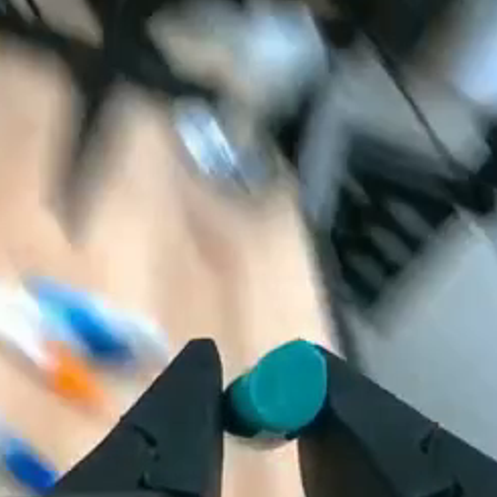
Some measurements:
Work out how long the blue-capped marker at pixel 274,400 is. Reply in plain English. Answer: It measures roughly 0.015 m.
